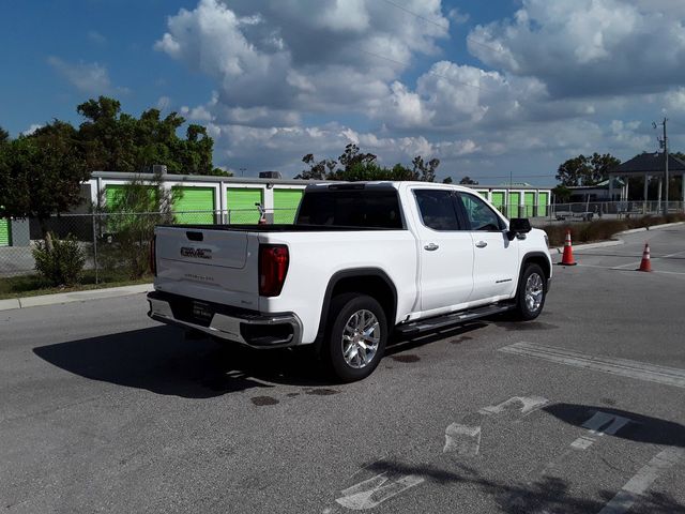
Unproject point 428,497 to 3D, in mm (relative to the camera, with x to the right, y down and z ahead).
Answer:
(515, 1435, 3539)

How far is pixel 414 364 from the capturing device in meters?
6.37

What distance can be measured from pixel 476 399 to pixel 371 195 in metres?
2.63

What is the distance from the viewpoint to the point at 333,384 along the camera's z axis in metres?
5.65

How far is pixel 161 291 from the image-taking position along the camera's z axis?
239 inches

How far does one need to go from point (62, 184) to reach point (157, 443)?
12730 millimetres

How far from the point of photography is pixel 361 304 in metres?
5.61

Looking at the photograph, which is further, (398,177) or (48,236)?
(398,177)

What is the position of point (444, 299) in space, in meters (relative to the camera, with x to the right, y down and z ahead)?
(1.15, 0.48, 6.67)

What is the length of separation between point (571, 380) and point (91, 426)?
4364 mm

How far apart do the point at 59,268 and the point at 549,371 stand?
10193 mm

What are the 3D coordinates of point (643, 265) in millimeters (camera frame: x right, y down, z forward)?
(7794, 208, 15328)

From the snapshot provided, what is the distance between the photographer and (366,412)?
16.1 feet

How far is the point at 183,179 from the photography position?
2953 centimetres

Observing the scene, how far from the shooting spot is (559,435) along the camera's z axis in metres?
4.46

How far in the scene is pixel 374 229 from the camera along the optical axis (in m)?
6.25

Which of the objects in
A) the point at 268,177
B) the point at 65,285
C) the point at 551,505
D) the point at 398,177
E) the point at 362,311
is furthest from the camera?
the point at 398,177

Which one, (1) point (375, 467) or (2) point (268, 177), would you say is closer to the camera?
(1) point (375, 467)

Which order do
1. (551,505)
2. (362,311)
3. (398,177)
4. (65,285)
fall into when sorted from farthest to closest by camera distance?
(398,177) > (65,285) > (362,311) > (551,505)

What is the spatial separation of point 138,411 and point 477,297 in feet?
13.7

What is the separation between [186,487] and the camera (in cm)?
365

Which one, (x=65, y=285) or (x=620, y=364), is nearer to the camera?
(x=620, y=364)

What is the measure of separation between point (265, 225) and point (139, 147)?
4261 cm
